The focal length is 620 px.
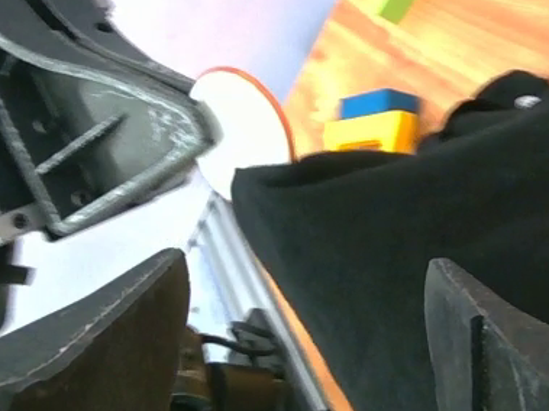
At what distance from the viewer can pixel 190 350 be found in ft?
1.572

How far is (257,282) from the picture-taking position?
628mm

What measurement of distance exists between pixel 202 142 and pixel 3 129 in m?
0.094

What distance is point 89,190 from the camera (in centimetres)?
23.2

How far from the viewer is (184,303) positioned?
0.479 feet

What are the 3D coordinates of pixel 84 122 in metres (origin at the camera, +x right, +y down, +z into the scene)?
(-0.066, -0.029, 0.222)

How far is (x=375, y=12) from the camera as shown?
52.6cm

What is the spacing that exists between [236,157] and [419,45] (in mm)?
363

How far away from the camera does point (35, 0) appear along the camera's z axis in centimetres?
23.5

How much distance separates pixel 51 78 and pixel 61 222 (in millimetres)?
51

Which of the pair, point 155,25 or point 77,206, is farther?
point 155,25

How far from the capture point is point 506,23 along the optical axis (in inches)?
16.45

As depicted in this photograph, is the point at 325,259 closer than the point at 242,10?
Yes

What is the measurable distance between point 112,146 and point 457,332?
14.7cm

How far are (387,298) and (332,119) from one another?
1.390ft

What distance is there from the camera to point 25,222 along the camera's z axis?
23.3 cm

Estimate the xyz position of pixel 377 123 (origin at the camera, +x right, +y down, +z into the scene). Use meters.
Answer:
(0.079, -0.063, 0.469)

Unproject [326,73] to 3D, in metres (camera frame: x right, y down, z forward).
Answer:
(0.053, -0.133, 0.620)

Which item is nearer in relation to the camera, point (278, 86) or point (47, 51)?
point (47, 51)

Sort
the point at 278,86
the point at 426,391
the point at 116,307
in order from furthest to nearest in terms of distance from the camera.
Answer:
1. the point at 278,86
2. the point at 426,391
3. the point at 116,307

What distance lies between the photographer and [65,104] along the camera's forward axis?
0.226 m

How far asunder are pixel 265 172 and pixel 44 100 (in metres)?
0.104

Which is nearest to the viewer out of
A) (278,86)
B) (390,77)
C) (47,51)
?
(47,51)
